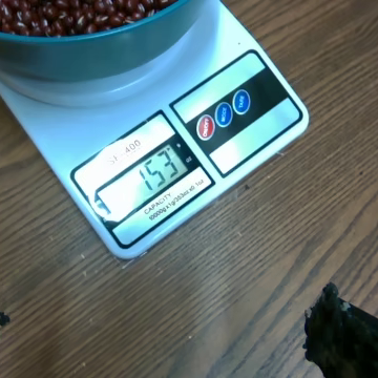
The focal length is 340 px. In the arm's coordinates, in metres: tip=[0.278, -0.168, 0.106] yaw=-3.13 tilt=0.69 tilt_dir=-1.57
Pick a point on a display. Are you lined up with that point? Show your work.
Display: pixel (152, 171)
Spot straight below the gripper: (150, 290)
Error right in the picture ~ 0.001 m
Error up in the picture ~ 0.069 m
Picture right, in the arm's axes = (cos(yaw), sin(yaw)) = (cos(-3.13), sin(-3.13)) = (-1.000, -0.012)
Picture up, in the arm's axes = (-sin(yaw), cos(yaw)) = (0.012, -1.000)
Move = error right * picture right + error up * picture up = 0.001 * (-1.000, -0.012) + 0.069 * (0.012, -1.000) = (0.000, -0.069) m
New position = tip + move = (0.278, -0.168) + (0.000, -0.069) = (0.278, -0.237) m
Distance to move = sqrt(0.000**2 + (-0.069)**2) = 0.069 m
Lined up (within 0.02 m)? 0.069 >= 0.02, so no
